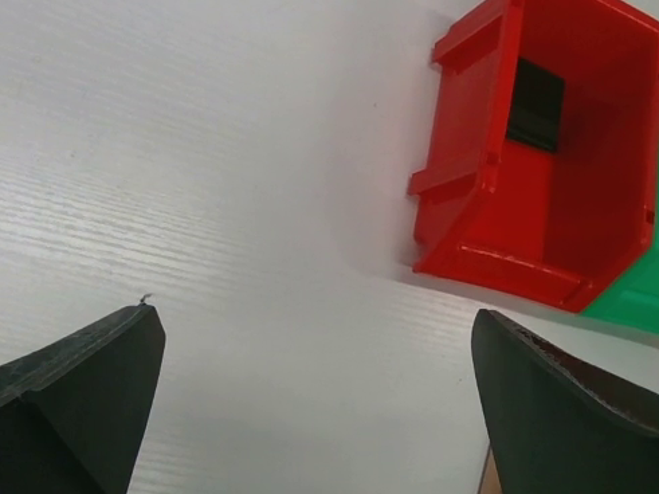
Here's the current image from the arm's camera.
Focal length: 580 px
Could you figure out which of the point at (x=66, y=18) and the point at (x=353, y=273) is farther away?
Answer:
Of the pair the point at (x=66, y=18) and the point at (x=353, y=273), the one farther out is the point at (x=353, y=273).
Which object lies further away from the lens, the point at (x=67, y=470) or the point at (x=138, y=414)?
Answer:
From the camera's viewpoint, the farther of the point at (x=67, y=470) and the point at (x=138, y=414) is the point at (x=138, y=414).
The point at (x=493, y=110) further away than the point at (x=435, y=419)? Answer yes or no.
Answer:
No
Tell me how far into the scene the point at (x=169, y=142) sits, measured from the camera. Measure in centimetres.
Answer:
The range from the camera to the point at (x=169, y=142) is 30.3 centimeters.
